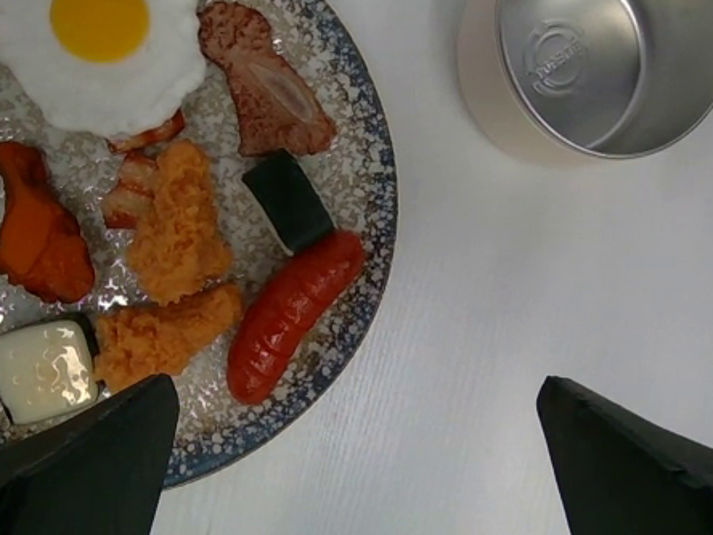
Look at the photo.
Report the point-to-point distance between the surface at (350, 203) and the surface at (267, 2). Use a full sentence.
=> Measured point to point, the surface at (350, 203) and the surface at (267, 2) are 9.9 cm apart.
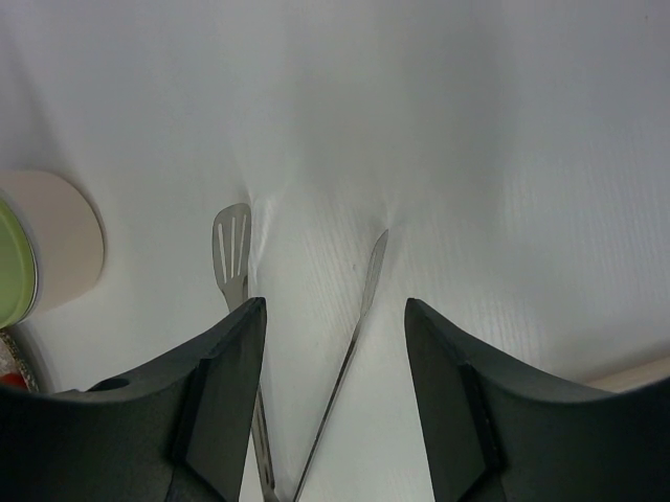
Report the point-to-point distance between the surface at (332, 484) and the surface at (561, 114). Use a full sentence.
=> Measured point to point, the surface at (332, 484) and the surface at (561, 114) are 31.6 cm apart.
